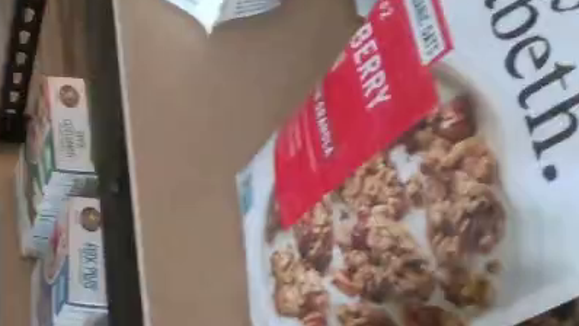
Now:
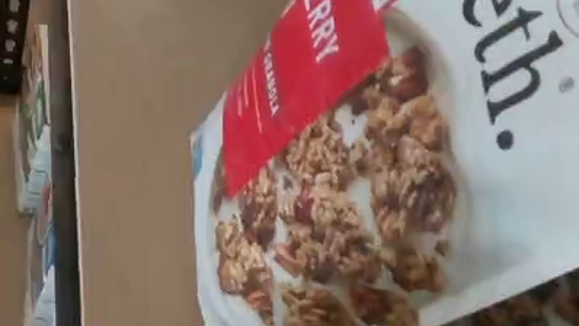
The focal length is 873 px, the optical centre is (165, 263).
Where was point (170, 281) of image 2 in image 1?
[225, 307]
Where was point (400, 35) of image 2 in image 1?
[449, 86]
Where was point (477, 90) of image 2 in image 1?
[523, 132]
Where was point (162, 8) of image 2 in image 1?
[202, 62]
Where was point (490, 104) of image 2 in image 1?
[535, 143]
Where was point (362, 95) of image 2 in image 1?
[415, 137]
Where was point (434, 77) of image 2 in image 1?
[482, 121]
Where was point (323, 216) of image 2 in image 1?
[380, 242]
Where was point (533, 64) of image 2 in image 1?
[571, 110]
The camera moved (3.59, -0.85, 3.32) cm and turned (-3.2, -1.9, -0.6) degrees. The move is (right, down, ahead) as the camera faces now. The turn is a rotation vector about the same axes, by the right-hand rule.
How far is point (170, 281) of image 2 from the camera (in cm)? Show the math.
In image 1: (225, 307)
Lens distortion: small
With the camera's turn undone = (225, 307) rotated by (3.2, 1.9, 0.6) degrees = (254, 259)
Parallax in x = 254 - 170 = 84 px
Pixels from centre = 254 - 165 = 89 px
Depth = (focal length * move right - pixels from centre * move ahead) / parallax = (873 * 3.59 - 89 * 3.32) / 84 = (3134.07 - 295.48) / 84 = 2838.59 / 84 = 33.8 cm
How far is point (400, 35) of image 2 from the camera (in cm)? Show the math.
In image 1: (449, 86)
Lens distortion: small
With the camera's turn undone = (449, 86) rotated by (3.2, 1.9, 0.6) degrees = (487, 35)
Parallax in x = 487 - 400 = 87 px
Pixels from centre = 487 - 165 = 322 px
Depth = (focal length * move right - pixels from centre * move ahead) / parallax = (873 * 3.59 - 322 * 3.32) / 87 = (3134.07 - 1069.04) / 87 = 2065.03 / 87 = 23.7 cm
